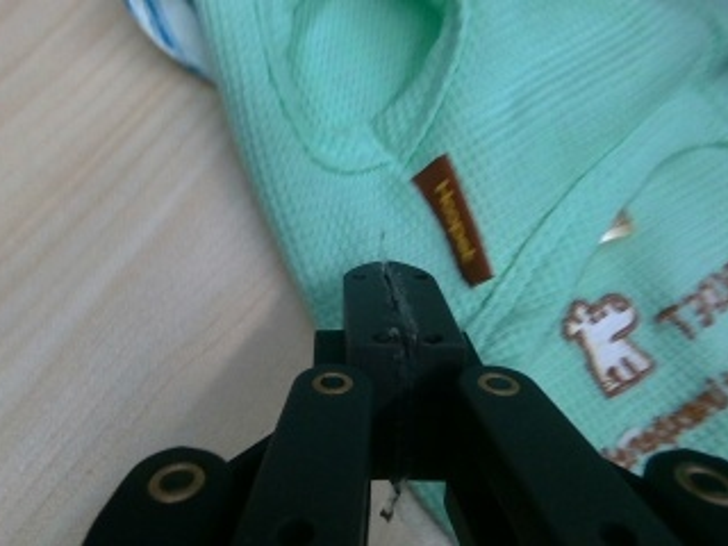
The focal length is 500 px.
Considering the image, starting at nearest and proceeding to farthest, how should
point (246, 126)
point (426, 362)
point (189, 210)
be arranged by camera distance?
point (426, 362), point (246, 126), point (189, 210)

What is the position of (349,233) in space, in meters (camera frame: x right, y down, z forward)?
(-0.003, -0.008, 0.103)

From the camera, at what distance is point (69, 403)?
109mm

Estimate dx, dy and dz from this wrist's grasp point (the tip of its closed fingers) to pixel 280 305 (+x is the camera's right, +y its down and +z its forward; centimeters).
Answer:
(-2.5, 0.0, 0.5)

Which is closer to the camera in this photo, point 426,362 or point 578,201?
point 426,362

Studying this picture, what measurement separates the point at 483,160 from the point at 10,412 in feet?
0.394

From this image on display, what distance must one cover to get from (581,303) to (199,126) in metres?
0.112

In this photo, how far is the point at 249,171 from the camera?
0.381 ft

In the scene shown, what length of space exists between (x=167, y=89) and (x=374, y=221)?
7.5 cm

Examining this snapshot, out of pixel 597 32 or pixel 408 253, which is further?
pixel 597 32

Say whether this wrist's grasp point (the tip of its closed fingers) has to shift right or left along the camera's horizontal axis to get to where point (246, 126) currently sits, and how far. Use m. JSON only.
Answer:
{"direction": "left", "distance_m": 0.029}

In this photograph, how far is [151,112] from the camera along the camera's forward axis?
5.19 inches

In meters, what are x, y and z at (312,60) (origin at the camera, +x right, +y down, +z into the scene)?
(-0.012, -0.050, 0.116)

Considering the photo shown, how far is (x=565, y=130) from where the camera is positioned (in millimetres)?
122

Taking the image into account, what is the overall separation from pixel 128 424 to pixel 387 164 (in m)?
0.083

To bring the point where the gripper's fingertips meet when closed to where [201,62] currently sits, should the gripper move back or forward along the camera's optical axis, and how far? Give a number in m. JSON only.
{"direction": "forward", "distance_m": 0.021}

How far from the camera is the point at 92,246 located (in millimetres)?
119

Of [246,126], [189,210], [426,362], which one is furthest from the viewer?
[189,210]

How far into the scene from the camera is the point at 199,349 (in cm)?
11.6

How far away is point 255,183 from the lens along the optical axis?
0.354ft

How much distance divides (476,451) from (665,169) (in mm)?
115

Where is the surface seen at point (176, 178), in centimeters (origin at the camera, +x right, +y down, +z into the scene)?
(-4.9, -2.5, 12.7)

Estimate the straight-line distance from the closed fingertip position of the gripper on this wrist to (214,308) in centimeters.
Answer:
4.1

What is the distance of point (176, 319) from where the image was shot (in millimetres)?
117

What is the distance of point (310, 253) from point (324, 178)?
0.017 meters

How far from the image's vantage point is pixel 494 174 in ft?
0.365

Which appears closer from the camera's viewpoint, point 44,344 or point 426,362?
point 426,362
